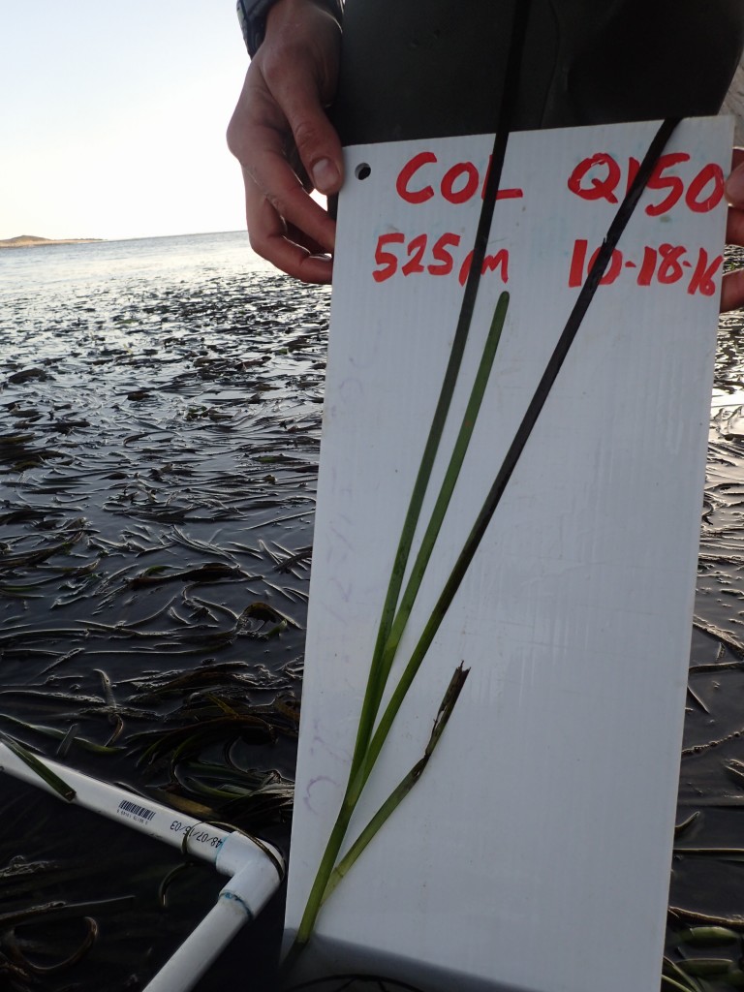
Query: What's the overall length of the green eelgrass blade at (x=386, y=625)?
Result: 38 centimeters
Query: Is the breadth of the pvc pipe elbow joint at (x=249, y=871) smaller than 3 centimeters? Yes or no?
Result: No
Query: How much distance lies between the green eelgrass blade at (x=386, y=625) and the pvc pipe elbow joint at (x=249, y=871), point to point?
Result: 20 centimeters
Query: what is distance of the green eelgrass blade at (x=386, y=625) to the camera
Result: 52 centimeters
